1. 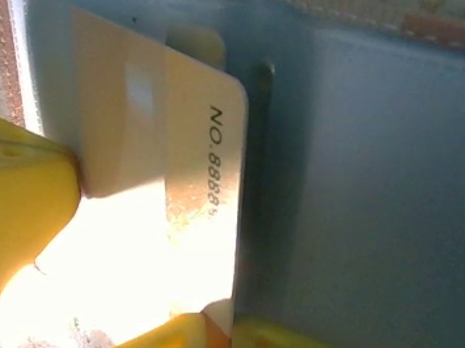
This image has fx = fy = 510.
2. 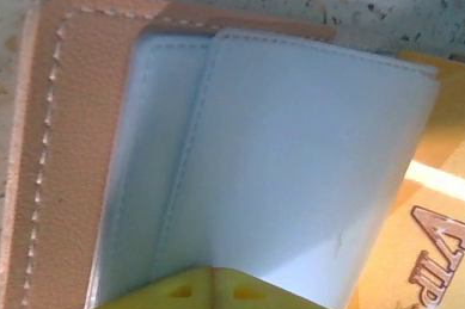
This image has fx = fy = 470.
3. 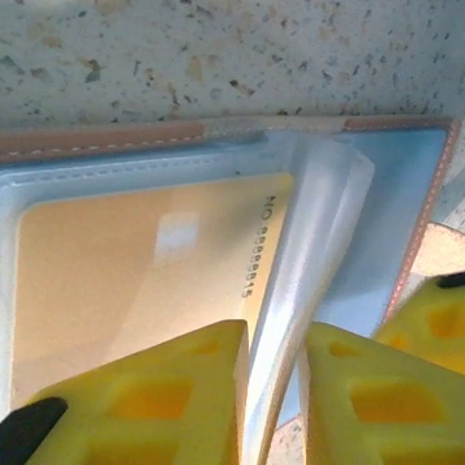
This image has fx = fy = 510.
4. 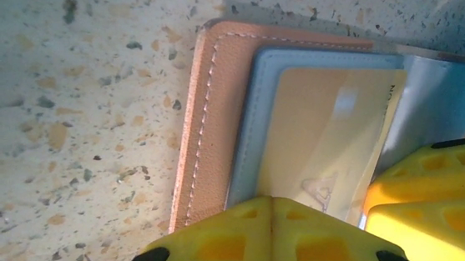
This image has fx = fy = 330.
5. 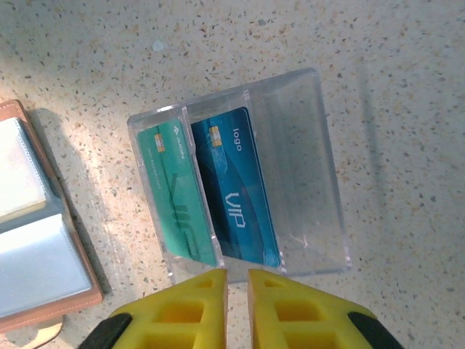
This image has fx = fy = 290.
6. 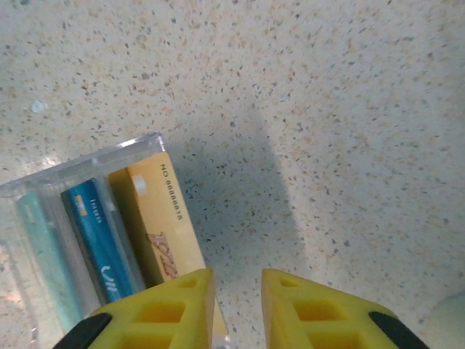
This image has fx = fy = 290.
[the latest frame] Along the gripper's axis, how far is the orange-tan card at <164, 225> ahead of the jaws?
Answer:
0.039 m
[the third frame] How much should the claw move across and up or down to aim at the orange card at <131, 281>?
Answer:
left by 0.025 m, up by 0.013 m
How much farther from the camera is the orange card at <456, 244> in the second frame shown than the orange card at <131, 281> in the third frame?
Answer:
0.022 m
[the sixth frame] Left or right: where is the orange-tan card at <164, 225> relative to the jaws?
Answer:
left
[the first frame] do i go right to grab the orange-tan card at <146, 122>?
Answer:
no
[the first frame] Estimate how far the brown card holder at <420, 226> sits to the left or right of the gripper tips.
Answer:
right by 0.029 m
